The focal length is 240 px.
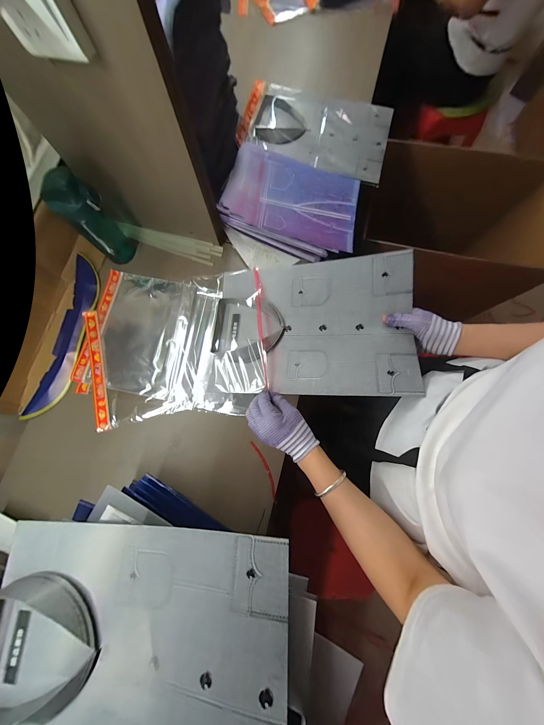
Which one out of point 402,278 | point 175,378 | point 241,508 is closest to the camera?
point 402,278

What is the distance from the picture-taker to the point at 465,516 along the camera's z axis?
0.625ft

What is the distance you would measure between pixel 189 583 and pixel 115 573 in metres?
0.107

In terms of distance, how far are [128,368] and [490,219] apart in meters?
1.457

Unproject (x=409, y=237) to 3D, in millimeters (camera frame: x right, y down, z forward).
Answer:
(651, -595, 1148)

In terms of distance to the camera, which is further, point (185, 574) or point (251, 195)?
point (251, 195)

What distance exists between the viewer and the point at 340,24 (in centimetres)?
87.1

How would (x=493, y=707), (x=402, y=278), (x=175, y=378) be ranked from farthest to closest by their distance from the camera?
(x=175, y=378)
(x=402, y=278)
(x=493, y=707)

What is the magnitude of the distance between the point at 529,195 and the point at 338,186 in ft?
2.793

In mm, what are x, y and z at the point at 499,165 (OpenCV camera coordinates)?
(803, -697, 854)

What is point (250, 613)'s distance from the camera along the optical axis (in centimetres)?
28.0

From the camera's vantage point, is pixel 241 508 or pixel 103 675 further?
pixel 241 508

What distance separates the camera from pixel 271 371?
46.4 cm

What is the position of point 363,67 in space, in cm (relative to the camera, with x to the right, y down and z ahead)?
(38.1, -122.1, 100.2)

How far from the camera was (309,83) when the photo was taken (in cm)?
105.7

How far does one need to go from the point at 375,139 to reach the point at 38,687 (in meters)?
1.272

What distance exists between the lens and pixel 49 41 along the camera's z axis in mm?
296

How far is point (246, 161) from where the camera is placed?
2.057 feet

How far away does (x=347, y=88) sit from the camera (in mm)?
1068

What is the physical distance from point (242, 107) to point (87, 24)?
1.131 meters

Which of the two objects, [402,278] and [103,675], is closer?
[103,675]

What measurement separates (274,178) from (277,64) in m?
0.828

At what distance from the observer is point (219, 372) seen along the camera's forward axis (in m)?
0.483
